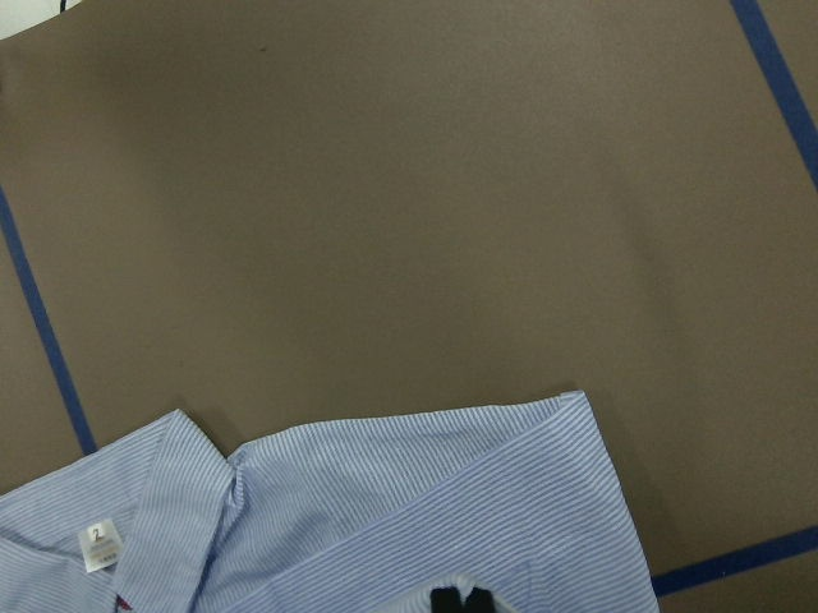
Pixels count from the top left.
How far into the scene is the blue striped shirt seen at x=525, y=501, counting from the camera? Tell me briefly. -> The blue striped shirt seen at x=525, y=501 sits about 27.4 centimetres away.
